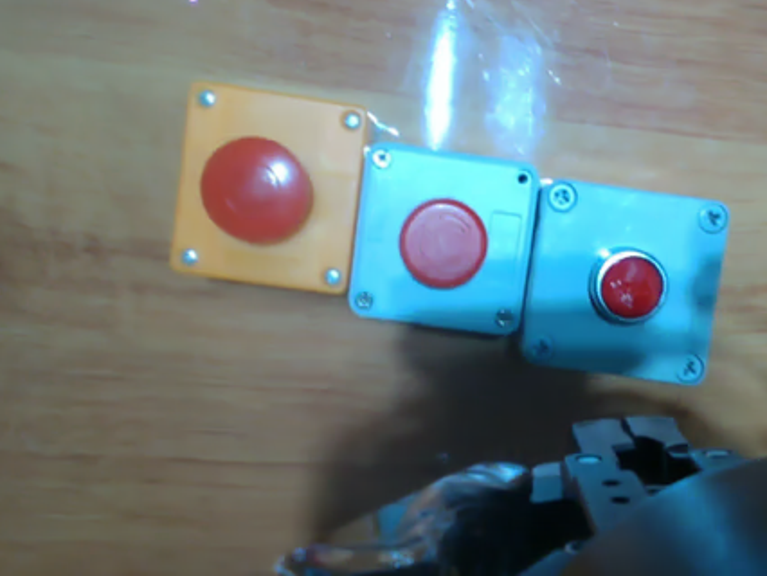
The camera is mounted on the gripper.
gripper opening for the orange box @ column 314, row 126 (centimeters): 7
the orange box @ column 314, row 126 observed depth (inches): 13
